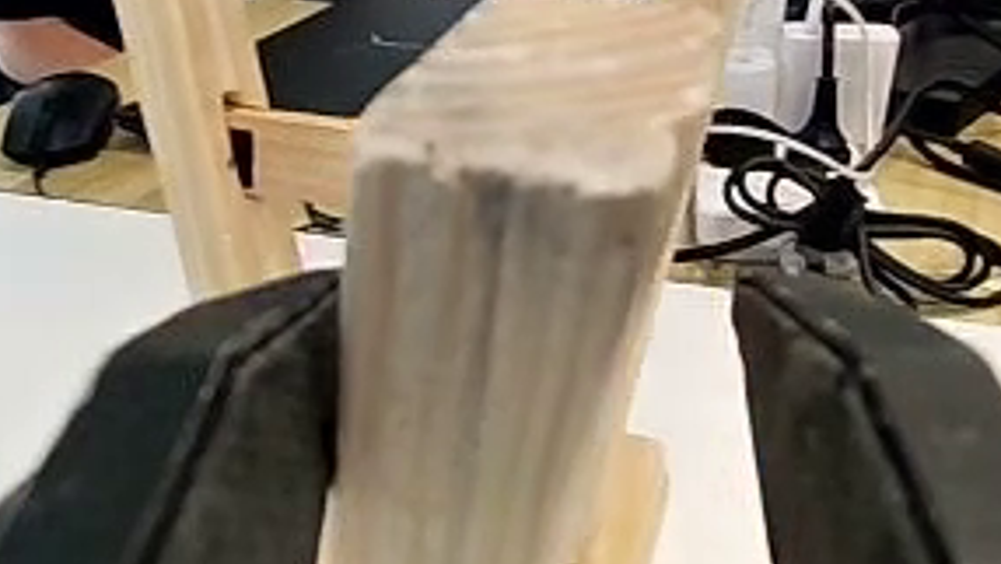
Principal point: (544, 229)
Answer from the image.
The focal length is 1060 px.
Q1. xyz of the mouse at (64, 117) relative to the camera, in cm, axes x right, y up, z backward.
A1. (-29.2, 7.1, -65.2)

